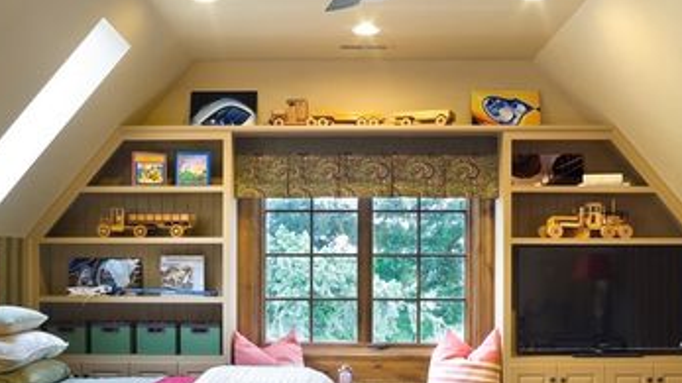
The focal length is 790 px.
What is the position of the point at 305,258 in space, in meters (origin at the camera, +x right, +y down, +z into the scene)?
(-0.25, 0.46, 5.37)

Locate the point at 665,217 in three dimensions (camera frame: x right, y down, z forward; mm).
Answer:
(2113, 175, 5197)

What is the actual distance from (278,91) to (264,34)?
64cm

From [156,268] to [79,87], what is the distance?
140 cm

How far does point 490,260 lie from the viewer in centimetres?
527

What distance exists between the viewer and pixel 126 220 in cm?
514

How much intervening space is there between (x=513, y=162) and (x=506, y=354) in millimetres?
1226

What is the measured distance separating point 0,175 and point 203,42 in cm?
142

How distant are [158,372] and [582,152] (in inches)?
123

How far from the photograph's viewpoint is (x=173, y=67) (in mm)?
5057

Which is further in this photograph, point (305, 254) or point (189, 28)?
point (305, 254)

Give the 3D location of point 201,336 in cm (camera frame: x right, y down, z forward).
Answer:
(-90, 93, 496)

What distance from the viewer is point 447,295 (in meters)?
5.36

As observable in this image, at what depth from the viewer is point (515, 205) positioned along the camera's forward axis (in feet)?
17.1

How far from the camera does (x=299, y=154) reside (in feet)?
17.1

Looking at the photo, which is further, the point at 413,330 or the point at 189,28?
the point at 413,330

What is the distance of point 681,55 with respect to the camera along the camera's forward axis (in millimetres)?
3689

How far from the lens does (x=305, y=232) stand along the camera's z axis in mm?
5387

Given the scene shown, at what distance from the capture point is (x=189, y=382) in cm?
385

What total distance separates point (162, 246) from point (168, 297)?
416 millimetres
